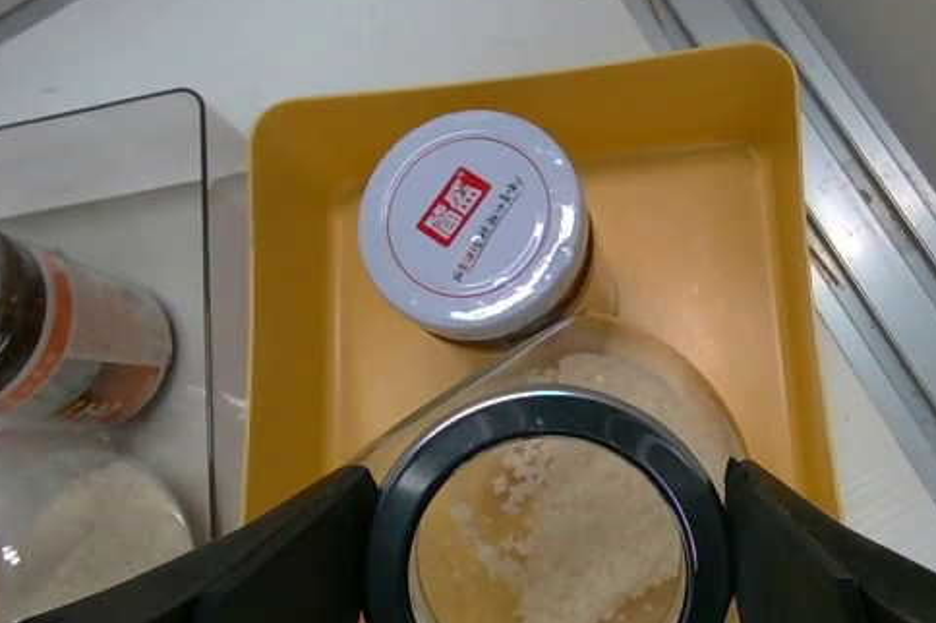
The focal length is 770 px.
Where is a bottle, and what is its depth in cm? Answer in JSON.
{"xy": [60, 341], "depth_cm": 25.2}
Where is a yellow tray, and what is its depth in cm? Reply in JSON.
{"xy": [679, 142], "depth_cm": 28.8}
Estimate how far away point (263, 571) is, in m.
0.096
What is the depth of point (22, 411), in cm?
26.0
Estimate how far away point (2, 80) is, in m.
0.351
